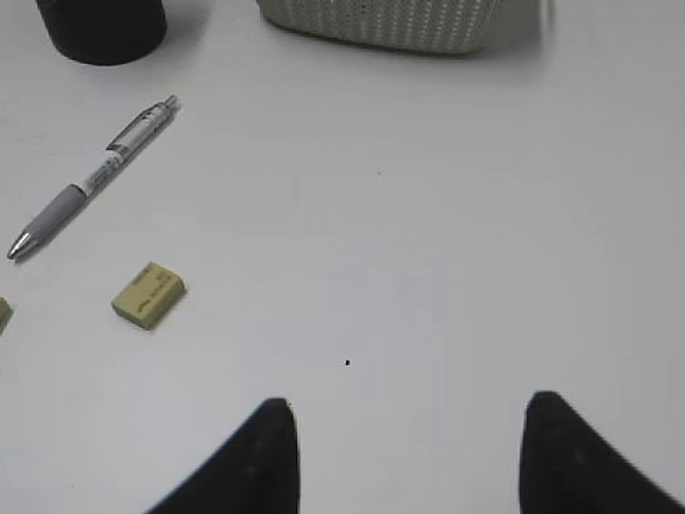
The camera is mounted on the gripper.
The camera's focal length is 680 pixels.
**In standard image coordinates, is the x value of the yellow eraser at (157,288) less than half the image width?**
yes

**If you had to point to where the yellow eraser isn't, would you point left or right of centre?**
right

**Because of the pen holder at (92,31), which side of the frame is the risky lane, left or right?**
left

